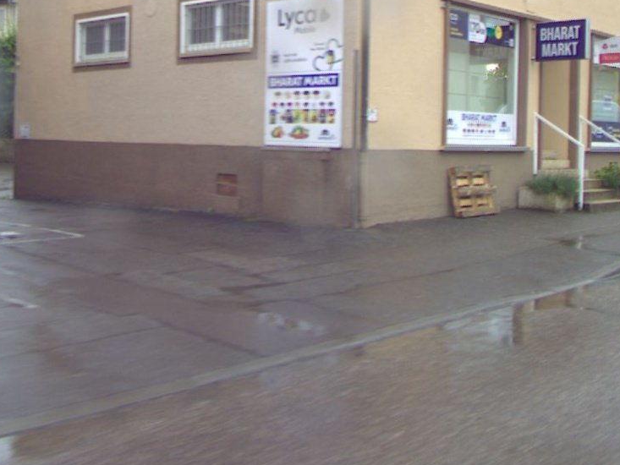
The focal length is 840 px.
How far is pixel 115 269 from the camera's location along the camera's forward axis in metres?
8.83

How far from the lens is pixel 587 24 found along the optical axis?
17.5 metres

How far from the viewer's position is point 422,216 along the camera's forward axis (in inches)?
538

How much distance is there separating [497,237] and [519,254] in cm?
133

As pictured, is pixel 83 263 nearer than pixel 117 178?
Yes

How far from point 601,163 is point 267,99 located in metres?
8.69

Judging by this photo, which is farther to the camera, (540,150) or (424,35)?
(540,150)

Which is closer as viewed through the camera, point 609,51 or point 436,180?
point 436,180

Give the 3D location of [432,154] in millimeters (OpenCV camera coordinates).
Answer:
(1922, -1225, 13810)

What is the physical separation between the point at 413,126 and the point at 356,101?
59.5 inches

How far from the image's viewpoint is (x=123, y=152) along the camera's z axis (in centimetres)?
1578

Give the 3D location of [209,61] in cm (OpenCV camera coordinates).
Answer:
(-170, -279, 1405)

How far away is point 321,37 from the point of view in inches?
491

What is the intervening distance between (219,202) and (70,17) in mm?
5701

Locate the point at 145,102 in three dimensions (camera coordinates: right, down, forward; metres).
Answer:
(-3.05, -2.30, 15.25)

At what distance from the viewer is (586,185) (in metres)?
16.9

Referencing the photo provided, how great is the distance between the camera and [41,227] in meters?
11.4

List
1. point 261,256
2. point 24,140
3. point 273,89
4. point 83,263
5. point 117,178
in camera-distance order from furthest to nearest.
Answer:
point 24,140, point 117,178, point 273,89, point 261,256, point 83,263

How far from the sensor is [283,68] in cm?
1298

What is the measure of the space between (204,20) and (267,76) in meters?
1.87

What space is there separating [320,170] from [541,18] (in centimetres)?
621

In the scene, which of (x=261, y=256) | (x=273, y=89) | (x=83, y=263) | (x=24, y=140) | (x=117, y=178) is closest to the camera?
(x=83, y=263)

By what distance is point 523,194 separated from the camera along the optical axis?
52.6 feet
